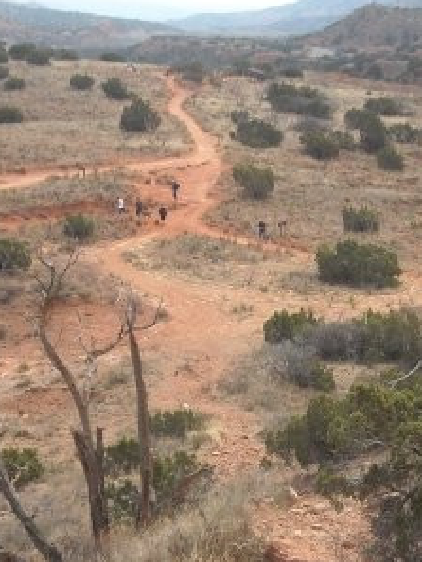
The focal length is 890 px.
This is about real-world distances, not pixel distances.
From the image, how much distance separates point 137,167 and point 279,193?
5.41 metres

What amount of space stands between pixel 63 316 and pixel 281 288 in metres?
5.13

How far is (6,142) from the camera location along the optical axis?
112ft

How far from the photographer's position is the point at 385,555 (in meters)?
5.17

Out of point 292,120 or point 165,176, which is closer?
point 165,176

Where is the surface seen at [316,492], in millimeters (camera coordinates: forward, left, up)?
(8285, -1010, -2014)

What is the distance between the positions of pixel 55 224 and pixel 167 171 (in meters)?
7.04

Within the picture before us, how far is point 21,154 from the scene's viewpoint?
32.6 meters

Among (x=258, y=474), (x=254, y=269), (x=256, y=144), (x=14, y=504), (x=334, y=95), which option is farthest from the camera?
(x=334, y=95)

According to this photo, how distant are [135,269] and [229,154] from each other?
44.5 feet

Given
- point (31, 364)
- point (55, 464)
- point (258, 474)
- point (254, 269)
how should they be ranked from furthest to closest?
point (254, 269) → point (31, 364) → point (55, 464) → point (258, 474)

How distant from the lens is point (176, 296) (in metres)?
20.3

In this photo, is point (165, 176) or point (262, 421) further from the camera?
point (165, 176)

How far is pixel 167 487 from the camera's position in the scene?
30.1 ft

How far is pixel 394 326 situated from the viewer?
15.9 meters

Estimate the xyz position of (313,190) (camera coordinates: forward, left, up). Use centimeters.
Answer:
(2971, -338, 296)

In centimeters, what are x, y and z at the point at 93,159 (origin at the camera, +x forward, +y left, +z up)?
(3236, 415, 425)

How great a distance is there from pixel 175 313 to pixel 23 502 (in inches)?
340

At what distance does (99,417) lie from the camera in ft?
46.9

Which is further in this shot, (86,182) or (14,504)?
(86,182)

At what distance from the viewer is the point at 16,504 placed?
274 inches

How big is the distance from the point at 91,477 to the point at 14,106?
35926 mm

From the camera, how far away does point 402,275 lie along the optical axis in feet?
72.8
